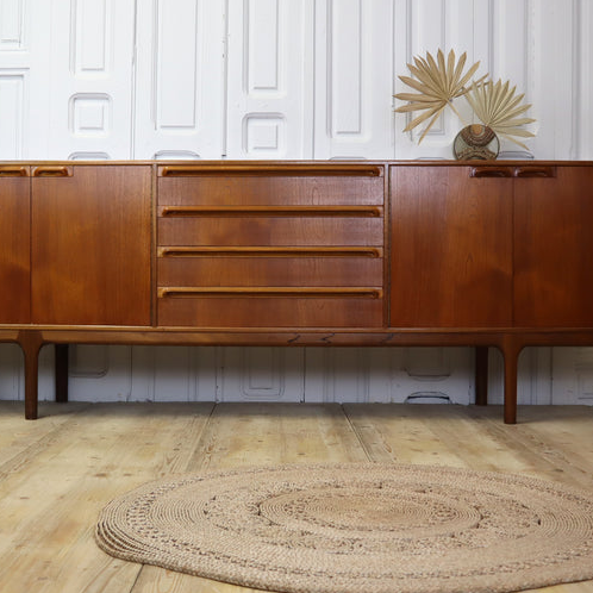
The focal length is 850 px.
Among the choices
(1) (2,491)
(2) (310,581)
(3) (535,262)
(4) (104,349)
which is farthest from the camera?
(4) (104,349)

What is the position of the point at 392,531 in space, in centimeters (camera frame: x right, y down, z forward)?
(16, 40, 143)

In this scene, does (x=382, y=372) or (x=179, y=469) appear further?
(x=382, y=372)

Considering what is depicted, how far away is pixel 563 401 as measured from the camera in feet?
10.3

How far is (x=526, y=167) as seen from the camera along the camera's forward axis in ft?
8.61

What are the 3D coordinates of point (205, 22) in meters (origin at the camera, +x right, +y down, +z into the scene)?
(-0.33, -1.00, 3.09)

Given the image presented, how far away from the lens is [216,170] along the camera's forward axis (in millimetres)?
2635

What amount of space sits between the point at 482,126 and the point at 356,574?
1942 mm

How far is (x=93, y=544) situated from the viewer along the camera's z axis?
1382 millimetres

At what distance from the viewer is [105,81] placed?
3.09 metres

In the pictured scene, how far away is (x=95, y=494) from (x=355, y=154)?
1767 millimetres

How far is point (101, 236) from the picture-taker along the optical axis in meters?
2.63

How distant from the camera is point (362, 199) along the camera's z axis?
2642mm

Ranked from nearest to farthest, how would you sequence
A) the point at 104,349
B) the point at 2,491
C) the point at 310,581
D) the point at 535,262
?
1. the point at 310,581
2. the point at 2,491
3. the point at 535,262
4. the point at 104,349

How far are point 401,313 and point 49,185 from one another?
1.17m

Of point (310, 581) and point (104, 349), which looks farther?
point (104, 349)

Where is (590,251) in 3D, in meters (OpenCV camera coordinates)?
(0.90, -0.14, 2.64)

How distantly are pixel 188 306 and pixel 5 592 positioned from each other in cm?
154

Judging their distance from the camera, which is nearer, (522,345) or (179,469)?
(179,469)

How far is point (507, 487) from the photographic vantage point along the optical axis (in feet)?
5.78

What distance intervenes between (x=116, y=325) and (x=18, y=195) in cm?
51

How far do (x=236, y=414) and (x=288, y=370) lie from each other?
36cm

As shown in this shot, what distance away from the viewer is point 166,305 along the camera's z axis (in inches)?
104
